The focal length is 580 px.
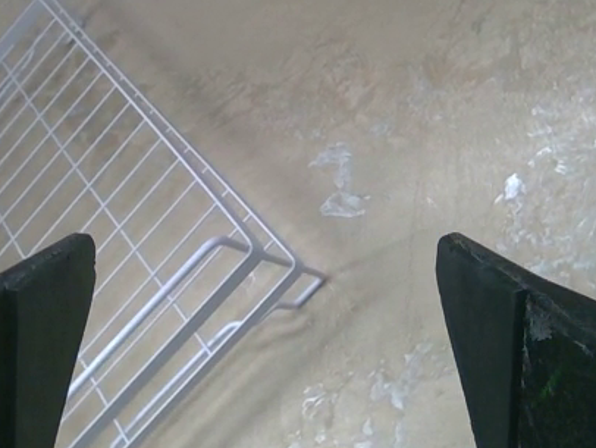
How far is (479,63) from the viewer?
392mm

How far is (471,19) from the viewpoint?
0.401m

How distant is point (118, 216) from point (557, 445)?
1.465 feet

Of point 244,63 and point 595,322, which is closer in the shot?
point 595,322

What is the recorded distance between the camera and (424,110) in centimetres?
40.0

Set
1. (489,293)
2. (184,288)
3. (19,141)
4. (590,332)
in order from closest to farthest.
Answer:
1. (590,332)
2. (489,293)
3. (184,288)
4. (19,141)

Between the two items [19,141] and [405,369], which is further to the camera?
[19,141]

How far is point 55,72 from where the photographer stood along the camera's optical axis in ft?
1.887

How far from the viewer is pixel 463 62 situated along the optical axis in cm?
39.7

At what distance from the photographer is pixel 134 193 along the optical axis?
0.491 metres

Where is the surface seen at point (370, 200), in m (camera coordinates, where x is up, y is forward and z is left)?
(0.017, 0.401, -0.050)

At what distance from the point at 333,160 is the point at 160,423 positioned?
23.1cm

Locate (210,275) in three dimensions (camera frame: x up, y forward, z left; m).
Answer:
(-0.039, 0.439, 0.067)

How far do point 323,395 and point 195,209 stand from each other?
0.176m

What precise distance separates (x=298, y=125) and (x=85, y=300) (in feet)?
1.043

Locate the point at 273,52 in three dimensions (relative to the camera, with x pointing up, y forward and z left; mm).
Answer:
(141, 466, 20)

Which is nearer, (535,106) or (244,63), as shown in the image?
(535,106)

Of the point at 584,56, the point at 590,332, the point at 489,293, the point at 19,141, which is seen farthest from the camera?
the point at 19,141

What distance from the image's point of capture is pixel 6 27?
0.633 m

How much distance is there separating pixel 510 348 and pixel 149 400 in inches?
14.59

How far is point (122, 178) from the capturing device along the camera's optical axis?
500mm

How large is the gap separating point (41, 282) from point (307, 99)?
35.1 centimetres

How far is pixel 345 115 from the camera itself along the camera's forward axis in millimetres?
425
